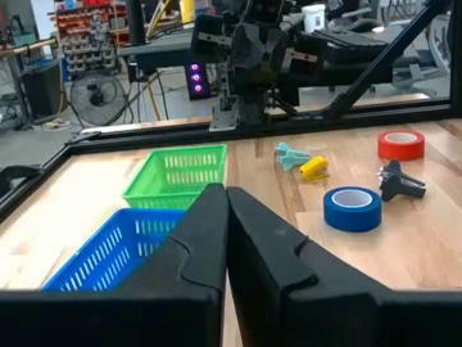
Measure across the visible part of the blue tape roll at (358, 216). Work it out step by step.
Real span ≈ 4.8 cm
Opposite edges: (324, 209), (380, 209)
Span in the image = 380 − 324 = 56 px
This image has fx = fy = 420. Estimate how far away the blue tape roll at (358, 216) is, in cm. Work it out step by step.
Depth = focal length × real span / span in the image = 420 × 4.8 / 56 = 36.0 cm
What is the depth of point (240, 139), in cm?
62.0
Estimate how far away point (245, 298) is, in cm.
8.0
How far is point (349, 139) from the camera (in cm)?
52.9
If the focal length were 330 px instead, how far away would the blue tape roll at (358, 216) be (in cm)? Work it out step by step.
Depth = focal length × real span / span in the image = 330 × 4.8 / 56 = 28.3 cm
